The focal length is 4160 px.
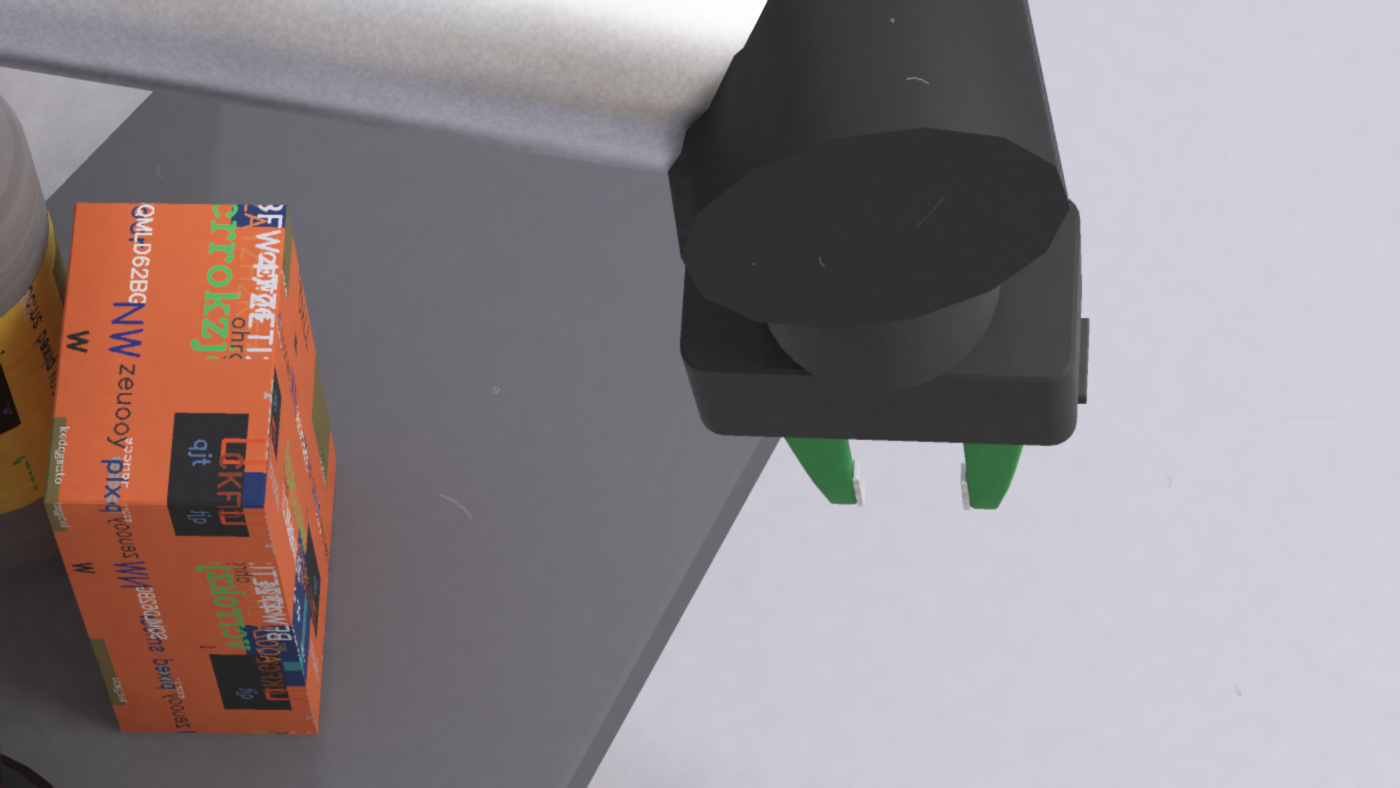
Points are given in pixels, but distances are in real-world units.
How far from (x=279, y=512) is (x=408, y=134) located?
243 millimetres

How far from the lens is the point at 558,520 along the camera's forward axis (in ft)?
4.390

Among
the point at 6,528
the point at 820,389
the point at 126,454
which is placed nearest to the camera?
the point at 820,389

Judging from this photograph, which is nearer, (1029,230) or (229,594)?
(1029,230)

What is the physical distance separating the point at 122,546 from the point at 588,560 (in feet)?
0.642

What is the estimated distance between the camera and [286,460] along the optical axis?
3.975 ft

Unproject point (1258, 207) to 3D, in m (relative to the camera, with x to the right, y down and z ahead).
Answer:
(0.290, -0.097, 2.165)

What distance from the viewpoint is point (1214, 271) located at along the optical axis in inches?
84.55

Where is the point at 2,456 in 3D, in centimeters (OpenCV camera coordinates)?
(-21.2, 1.9, 126.6)

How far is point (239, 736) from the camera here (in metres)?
1.304

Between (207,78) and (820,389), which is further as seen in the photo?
(820,389)

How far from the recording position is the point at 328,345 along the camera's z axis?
136.8 centimetres

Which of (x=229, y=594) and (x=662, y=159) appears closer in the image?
(x=662, y=159)

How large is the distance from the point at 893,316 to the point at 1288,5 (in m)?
1.433

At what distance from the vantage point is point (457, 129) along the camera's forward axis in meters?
0.790

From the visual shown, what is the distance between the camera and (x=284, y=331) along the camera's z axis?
1.202 metres

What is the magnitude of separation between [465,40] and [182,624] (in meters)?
0.491

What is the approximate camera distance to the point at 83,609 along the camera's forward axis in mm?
1223

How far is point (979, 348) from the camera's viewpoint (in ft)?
3.059

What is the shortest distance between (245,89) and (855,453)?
133.7cm

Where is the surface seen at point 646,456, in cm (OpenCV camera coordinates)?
(-1.7, 2.0, 134.8)

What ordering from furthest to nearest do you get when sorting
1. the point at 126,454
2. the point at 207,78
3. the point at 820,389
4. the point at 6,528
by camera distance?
the point at 6,528, the point at 126,454, the point at 820,389, the point at 207,78

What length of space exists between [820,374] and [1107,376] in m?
1.206
